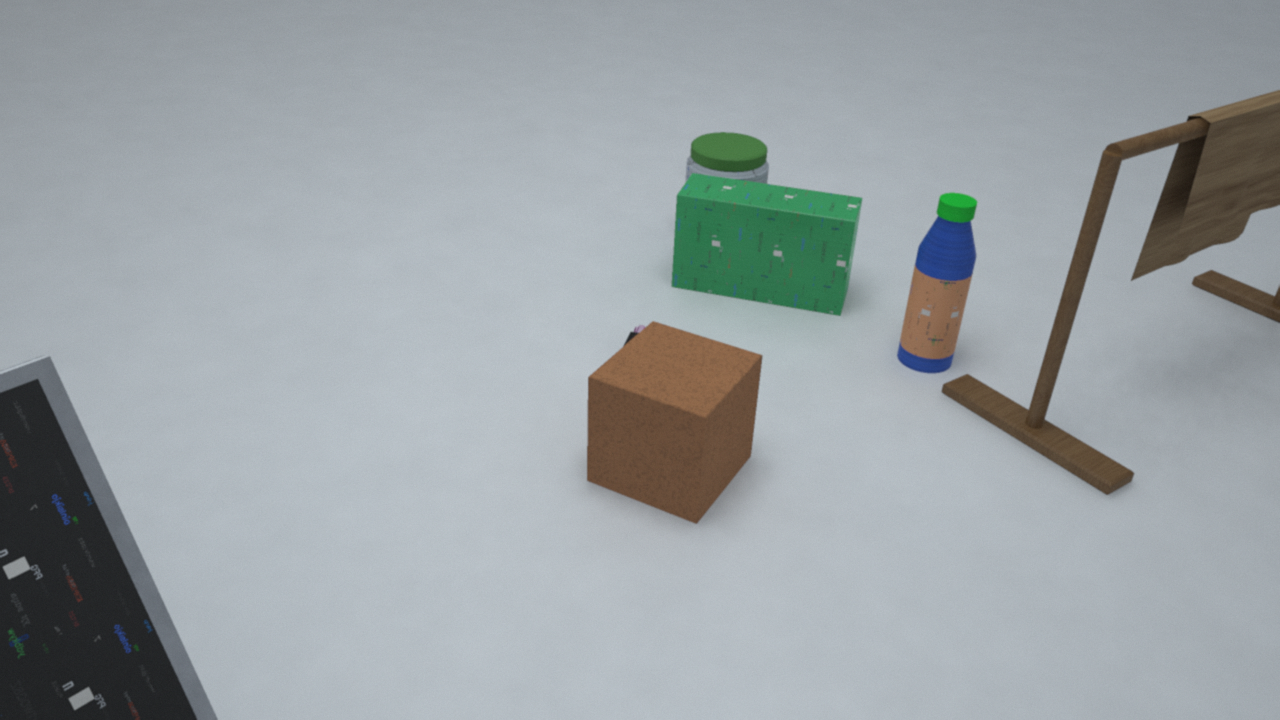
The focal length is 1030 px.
camera proximity the bottle at pixel [939, 287] vs the surface at [149, 77]: the bottle at pixel [939, 287]
d(the bottle at pixel [939, 287], the box at pixel [765, 242]): 17.7 centimeters
depth offset the surface at [649, 16] relative to the box at pixel [765, 242]: 95.7 centimeters
